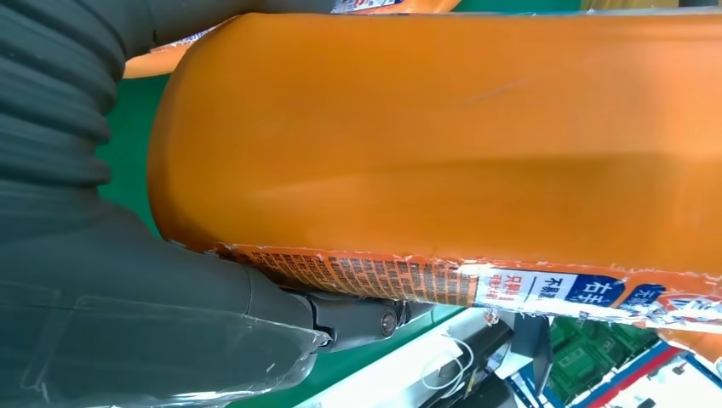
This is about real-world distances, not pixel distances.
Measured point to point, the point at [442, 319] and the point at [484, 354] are 165 mm apart.
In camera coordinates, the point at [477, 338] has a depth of 686 mm.
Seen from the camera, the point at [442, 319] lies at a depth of 599 mm.
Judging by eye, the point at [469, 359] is 674 mm from the camera.
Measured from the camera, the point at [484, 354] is 688 mm away.
